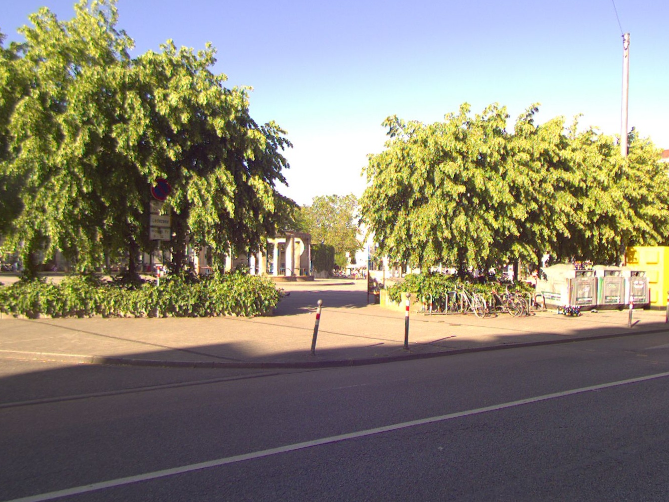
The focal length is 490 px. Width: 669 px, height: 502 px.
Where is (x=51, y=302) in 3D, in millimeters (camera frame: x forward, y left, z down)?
(12867, 7397, 1291)

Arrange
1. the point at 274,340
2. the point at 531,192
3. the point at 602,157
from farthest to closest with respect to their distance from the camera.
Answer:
the point at 602,157, the point at 531,192, the point at 274,340

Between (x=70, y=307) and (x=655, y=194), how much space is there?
2250 cm

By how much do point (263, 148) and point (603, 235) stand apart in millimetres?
13826

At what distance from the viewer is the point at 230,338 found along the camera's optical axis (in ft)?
32.4

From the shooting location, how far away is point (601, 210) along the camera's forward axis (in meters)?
19.0

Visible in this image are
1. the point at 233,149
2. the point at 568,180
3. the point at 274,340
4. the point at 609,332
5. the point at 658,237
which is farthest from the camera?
the point at 658,237

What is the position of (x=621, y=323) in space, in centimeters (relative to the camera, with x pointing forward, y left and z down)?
(1358, -801, 195)

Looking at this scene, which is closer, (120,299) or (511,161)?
(120,299)

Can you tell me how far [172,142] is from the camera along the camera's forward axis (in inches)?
510

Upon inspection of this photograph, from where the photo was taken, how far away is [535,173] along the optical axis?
15.9 metres

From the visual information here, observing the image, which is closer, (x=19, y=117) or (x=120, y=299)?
(x=19, y=117)

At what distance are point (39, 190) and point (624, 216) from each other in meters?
19.1

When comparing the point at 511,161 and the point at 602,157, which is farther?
the point at 602,157

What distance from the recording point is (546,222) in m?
18.0

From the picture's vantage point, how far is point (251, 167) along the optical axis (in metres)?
14.6

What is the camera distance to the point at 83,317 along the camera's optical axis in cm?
1252

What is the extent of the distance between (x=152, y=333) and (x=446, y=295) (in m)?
9.62

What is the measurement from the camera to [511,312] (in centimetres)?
1554

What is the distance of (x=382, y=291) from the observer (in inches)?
683

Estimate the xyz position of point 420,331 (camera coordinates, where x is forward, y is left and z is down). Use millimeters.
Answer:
(11227, -1989, 1789)

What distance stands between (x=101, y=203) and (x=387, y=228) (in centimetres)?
904

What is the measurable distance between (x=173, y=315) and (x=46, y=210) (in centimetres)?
392
